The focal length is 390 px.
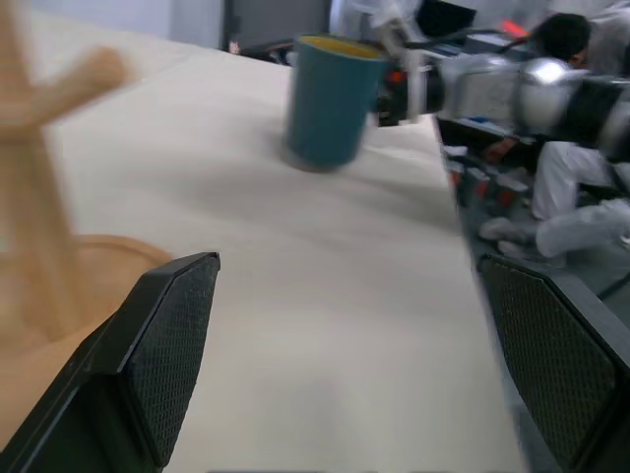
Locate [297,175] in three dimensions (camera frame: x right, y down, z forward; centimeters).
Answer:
(-1.6, -5.8, 36.3)

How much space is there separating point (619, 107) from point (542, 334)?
0.322 meters

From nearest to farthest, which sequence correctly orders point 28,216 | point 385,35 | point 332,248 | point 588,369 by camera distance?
point 588,369
point 28,216
point 332,248
point 385,35

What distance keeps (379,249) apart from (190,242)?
0.136 m

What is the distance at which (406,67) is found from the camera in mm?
363

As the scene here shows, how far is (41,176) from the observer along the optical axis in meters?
0.133

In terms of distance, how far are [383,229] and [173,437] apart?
0.261 m

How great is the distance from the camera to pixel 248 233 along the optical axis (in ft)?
0.921

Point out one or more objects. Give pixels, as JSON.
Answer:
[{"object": "mug", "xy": [330, 98]}]

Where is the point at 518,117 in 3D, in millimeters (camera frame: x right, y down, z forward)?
(185, -110, 351)

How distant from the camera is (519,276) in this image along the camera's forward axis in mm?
83

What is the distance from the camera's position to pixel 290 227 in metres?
0.296

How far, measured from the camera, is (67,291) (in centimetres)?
16.2

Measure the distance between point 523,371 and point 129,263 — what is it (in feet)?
0.670

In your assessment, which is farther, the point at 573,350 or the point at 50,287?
the point at 50,287

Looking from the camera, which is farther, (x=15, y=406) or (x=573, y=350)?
(x=15, y=406)

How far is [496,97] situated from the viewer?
35.4 cm

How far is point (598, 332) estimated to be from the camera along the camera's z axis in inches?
2.40
